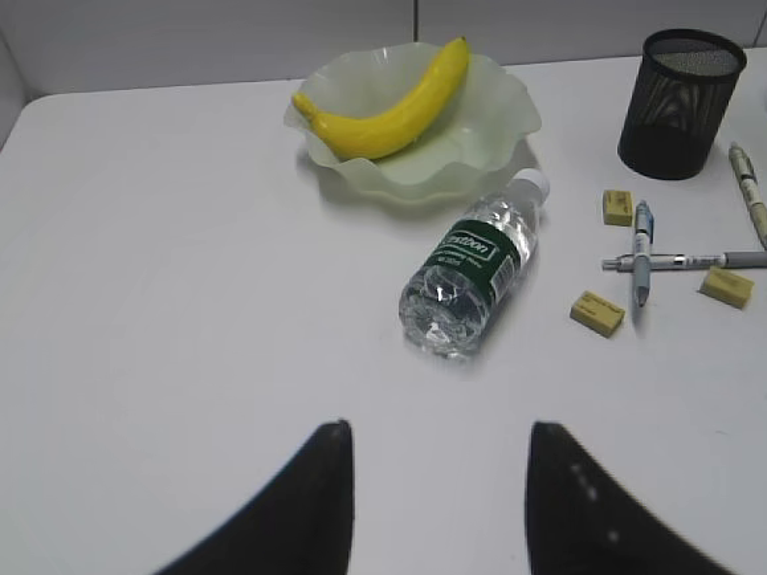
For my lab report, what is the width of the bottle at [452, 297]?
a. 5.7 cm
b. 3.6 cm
a
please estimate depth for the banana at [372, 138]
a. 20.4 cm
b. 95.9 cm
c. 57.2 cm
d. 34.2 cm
c
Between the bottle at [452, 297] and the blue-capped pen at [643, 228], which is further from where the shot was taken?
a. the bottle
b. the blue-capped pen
b
